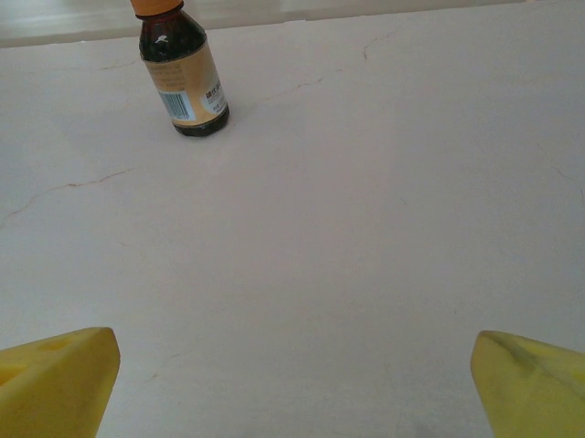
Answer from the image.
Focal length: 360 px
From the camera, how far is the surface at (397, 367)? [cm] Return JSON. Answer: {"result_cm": 15.0}
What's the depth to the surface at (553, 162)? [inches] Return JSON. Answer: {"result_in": 8.0}
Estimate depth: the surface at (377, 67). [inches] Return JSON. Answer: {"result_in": 11.4}
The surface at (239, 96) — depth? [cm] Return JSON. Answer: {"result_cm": 29.3}
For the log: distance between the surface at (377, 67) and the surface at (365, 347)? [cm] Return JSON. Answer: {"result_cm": 22.6}
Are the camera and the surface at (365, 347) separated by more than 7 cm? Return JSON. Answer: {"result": true}
